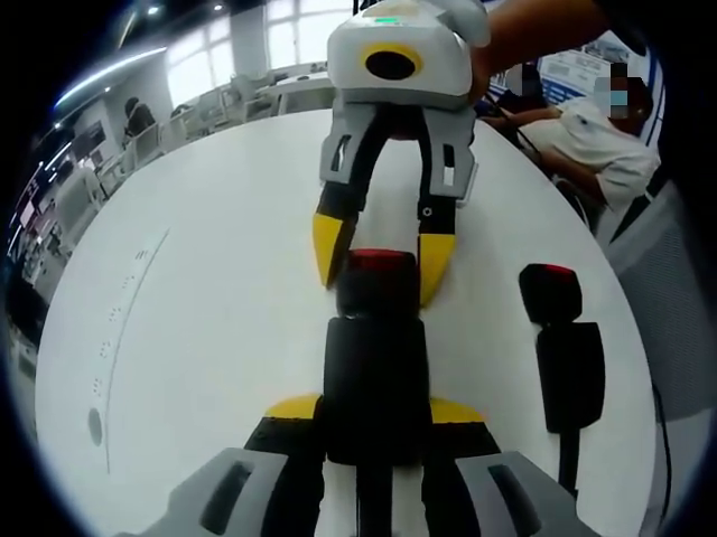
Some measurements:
Taking depth into account, the spot at (x=319, y=206) and the spot at (x=167, y=281) are 0.177m apart.
Of the spot at (x=261, y=125) and the spot at (x=351, y=212), the one with the larger depth is the spot at (x=261, y=125).
The spot at (x=370, y=216) sits 0.212m from the camera.
Of the spot at (x=167, y=281) and the spot at (x=450, y=237), nearest the camera position is the spot at (x=450, y=237).
Between the spot at (x=319, y=206) and the spot at (x=206, y=200), the lens is nearest to the spot at (x=319, y=206).
Between the spot at (x=370, y=216) and the spot at (x=261, y=125), the distance is 0.479m.
The straight-line distance between the spot at (x=206, y=200) and the spot at (x=351, y=212) is 0.238m.
